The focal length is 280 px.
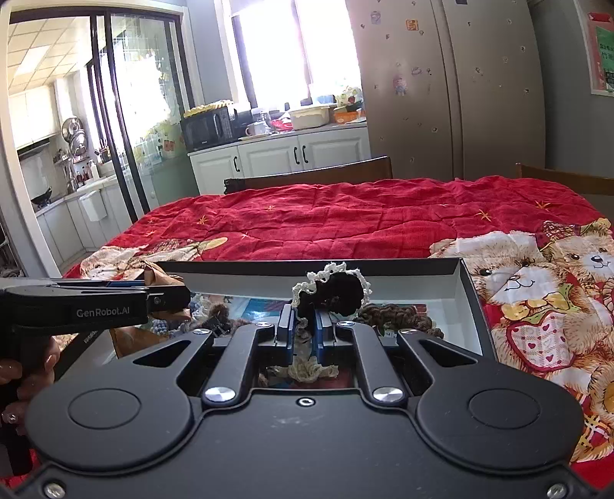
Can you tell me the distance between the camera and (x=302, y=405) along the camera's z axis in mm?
53

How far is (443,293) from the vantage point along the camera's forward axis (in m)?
0.213

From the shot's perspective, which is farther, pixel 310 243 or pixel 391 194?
pixel 391 194

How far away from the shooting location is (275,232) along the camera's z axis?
1.352 feet

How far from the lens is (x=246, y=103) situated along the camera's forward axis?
6.445 ft

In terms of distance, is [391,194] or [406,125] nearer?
[391,194]

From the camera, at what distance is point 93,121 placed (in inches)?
108.86

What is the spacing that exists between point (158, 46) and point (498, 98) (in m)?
2.402

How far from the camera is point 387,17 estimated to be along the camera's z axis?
0.938 m

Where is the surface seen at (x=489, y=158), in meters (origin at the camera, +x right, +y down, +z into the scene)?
(0.853, -0.385, 1.084)

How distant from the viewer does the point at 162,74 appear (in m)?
1.805

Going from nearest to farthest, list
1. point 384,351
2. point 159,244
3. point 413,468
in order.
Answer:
point 413,468 < point 384,351 < point 159,244

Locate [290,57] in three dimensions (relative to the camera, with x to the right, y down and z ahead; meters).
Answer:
(-0.113, -1.428, 1.883)

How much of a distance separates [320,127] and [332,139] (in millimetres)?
181

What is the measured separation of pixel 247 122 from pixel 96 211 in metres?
1.778

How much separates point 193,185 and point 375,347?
2384 millimetres

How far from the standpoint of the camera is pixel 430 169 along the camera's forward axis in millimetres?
1213

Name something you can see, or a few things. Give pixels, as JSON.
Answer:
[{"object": "brown knitted band", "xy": [395, 313]}]
